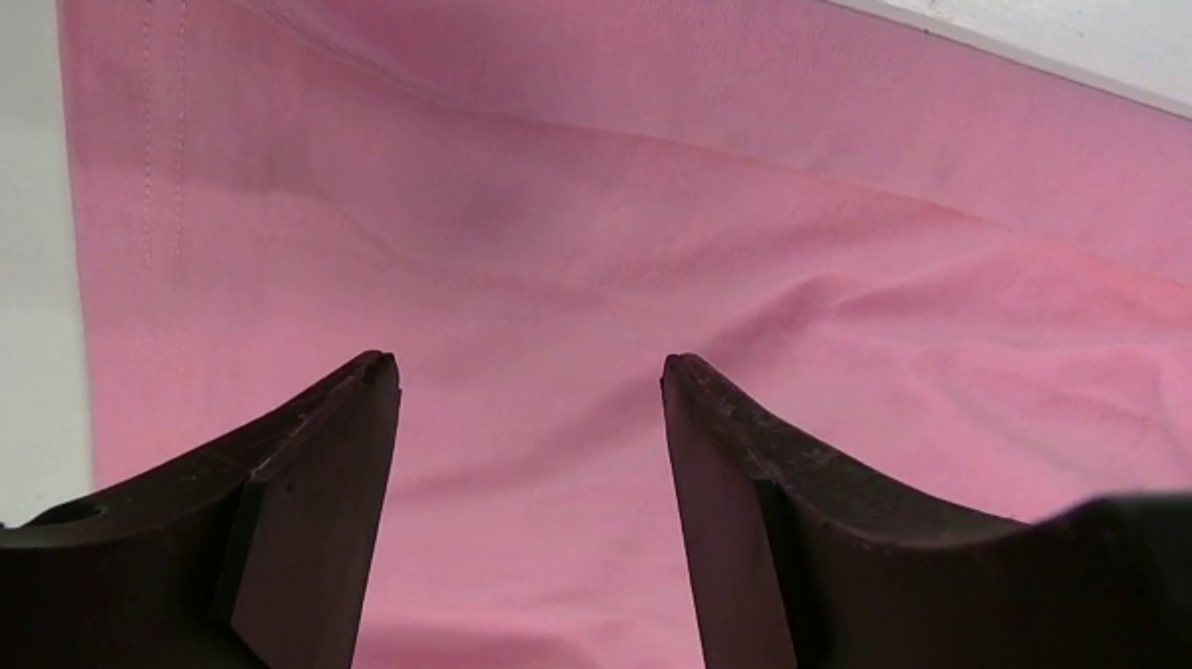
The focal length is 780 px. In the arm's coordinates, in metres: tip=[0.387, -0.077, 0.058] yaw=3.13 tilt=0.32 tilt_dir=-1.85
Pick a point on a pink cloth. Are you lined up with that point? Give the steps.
Pink cloth: at (525, 152)
Where the gripper would land: (518, 248)
Gap right in the image ≈ 0.003 m
Gap up in the image ≈ 0.025 m
Image right, in the arm's axes = (cos(yaw), sin(yaw)) = (cos(3.13), sin(3.13)) = (-1.000, 0.012)
Image up, in the arm's axes = (-sin(yaw), cos(yaw)) = (-0.012, -1.000)
Move = gap right · image right + gap up · image up = 0.003 · (-1.000, 0.012) + 0.025 · (-0.012, -1.000) = (-0.003, -0.025) m
New position = tip + move = (0.387, -0.077) + (-0.003, -0.025) = (0.384, -0.102) m
Distance to move = √((-0.003)² + (-0.025)²) = 0.025 m
Lined up (within 0.02 m)? 0.025 ≥ 0.02, so no
